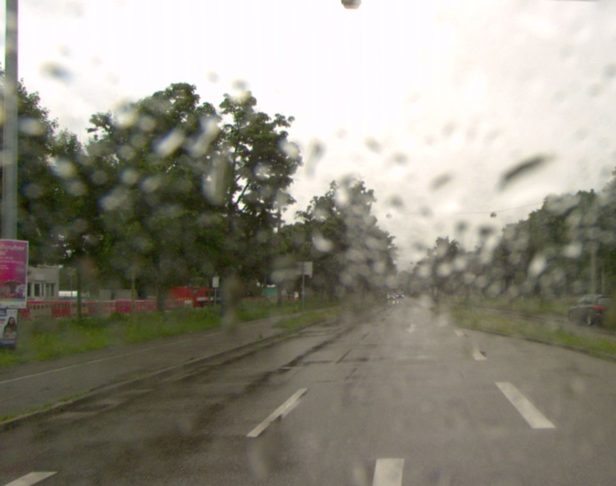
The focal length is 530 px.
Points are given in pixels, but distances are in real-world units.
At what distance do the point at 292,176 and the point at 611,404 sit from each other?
26.1 metres

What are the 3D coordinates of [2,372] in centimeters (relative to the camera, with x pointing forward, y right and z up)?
(1249, -629, -285)

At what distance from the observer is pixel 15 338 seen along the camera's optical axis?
44.4 feet

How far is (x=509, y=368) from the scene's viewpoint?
1051 cm

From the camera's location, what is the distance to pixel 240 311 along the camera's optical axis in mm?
36471

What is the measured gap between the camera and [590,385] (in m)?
8.21

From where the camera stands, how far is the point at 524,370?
1003 cm

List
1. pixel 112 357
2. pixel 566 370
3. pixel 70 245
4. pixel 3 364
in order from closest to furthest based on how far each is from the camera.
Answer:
1. pixel 566 370
2. pixel 3 364
3. pixel 112 357
4. pixel 70 245

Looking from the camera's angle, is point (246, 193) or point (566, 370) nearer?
point (566, 370)

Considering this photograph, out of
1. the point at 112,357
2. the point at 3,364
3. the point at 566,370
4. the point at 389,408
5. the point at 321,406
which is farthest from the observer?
the point at 112,357

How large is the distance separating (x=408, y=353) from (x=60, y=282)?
52988mm

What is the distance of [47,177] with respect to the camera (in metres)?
24.0

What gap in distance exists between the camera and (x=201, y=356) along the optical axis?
1458 cm

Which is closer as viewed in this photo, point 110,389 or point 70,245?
point 110,389

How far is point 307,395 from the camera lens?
29.0 ft

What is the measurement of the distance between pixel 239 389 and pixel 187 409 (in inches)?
59.7

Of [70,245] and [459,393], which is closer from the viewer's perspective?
[459,393]

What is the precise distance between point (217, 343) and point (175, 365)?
485cm

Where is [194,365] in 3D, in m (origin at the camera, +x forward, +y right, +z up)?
(12.96, -2.52, -2.94)

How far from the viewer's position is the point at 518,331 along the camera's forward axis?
17182mm

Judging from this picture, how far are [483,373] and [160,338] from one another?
1333 cm

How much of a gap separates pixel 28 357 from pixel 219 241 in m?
14.2

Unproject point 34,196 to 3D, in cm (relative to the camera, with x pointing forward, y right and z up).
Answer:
(2420, -1062, 169)
